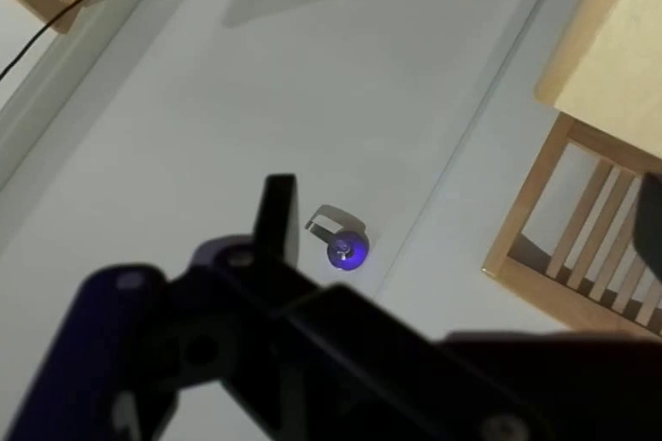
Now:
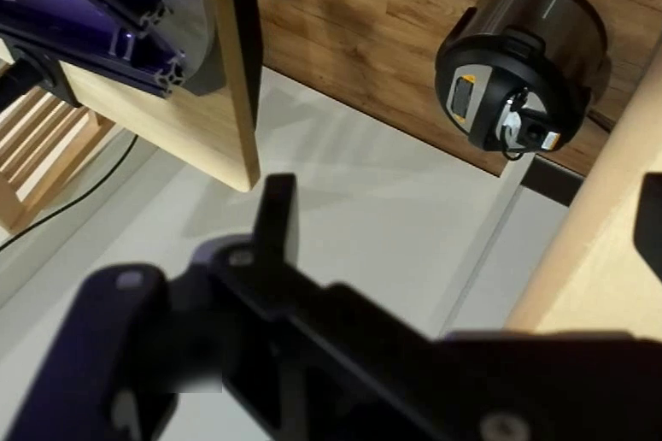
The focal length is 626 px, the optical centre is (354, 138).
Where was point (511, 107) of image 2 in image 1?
out of view
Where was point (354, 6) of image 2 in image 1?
out of view
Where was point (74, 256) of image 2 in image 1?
[122, 52]
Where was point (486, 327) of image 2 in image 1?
[528, 96]
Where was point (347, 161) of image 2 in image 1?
out of view
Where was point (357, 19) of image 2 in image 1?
out of view
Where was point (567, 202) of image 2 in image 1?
out of view
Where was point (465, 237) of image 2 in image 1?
[507, 8]
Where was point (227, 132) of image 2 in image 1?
out of view
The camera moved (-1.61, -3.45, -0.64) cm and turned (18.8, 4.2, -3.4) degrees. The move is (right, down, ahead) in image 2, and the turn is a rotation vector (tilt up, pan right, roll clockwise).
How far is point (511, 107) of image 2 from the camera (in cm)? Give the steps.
Match in image 1: out of view, so can't triangulate
Depth ~ 117.4 cm
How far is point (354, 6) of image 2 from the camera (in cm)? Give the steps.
Match in image 1: out of view, so can't triangulate
Depth ~ 153.2 cm
